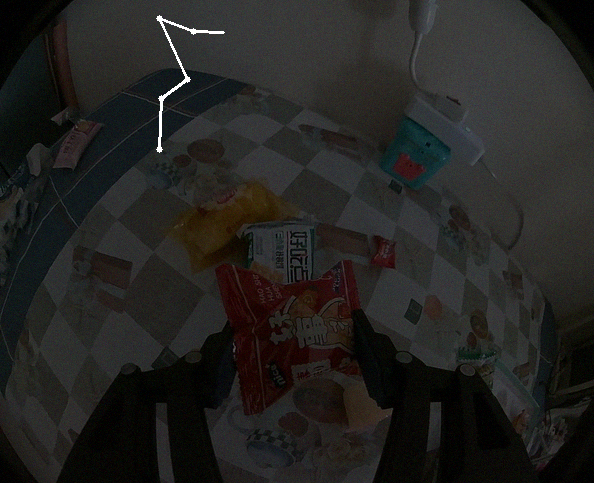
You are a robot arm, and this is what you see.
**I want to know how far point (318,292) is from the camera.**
About 114 millimeters

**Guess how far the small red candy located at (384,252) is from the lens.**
About 220 millimeters

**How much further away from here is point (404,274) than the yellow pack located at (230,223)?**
About 59 millimeters

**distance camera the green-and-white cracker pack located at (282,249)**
About 173 millimeters

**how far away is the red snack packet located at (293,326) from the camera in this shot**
About 94 millimeters

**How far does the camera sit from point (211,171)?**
About 234 millimeters

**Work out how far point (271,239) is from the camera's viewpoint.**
About 170 millimeters

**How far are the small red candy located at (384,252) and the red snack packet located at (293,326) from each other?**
About 158 millimeters

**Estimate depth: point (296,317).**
About 95 millimeters

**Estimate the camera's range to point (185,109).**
About 275 millimeters

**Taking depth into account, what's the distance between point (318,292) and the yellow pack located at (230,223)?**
About 97 millimeters

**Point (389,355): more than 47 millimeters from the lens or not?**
Yes

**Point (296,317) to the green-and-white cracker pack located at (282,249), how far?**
About 85 millimeters

